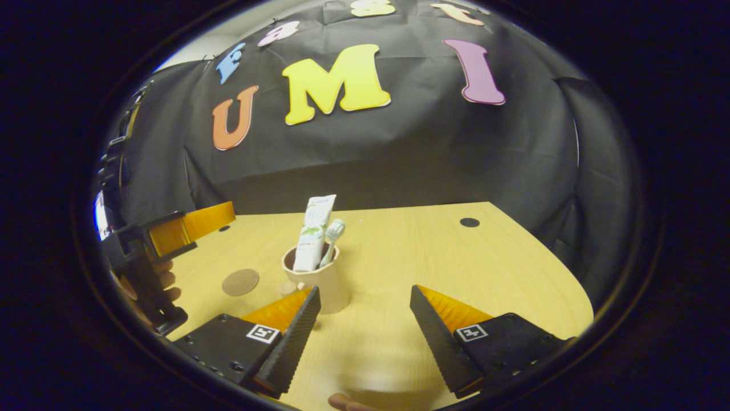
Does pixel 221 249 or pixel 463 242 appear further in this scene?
pixel 221 249

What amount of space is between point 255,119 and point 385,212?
618mm

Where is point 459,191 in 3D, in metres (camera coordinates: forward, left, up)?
(0.527, -0.298, 0.067)

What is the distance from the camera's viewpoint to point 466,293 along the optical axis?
8.74 inches

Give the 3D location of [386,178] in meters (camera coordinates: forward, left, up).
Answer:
(0.544, -0.061, 0.109)

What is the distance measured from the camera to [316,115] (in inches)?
19.22

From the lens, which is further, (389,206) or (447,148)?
(389,206)

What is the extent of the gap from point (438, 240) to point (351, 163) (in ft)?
1.15

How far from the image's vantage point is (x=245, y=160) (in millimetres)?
565

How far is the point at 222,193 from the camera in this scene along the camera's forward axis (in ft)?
2.10

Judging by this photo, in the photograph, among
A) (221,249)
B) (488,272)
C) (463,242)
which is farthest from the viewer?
(221,249)

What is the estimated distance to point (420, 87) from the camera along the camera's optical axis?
0.40m

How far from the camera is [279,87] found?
45.3 centimetres

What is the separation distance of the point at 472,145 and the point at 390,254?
0.43 m

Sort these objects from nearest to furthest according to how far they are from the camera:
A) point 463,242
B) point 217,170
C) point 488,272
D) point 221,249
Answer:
point 488,272 < point 463,242 < point 221,249 < point 217,170

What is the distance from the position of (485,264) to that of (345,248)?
11.73 inches

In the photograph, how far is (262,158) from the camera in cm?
55.6

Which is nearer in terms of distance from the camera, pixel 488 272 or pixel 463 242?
pixel 488 272

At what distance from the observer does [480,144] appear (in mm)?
437

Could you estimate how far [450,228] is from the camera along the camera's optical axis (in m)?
0.42

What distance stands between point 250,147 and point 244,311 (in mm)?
616

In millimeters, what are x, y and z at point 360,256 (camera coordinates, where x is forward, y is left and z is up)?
(363, 12, -107)

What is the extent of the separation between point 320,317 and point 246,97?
856 millimetres
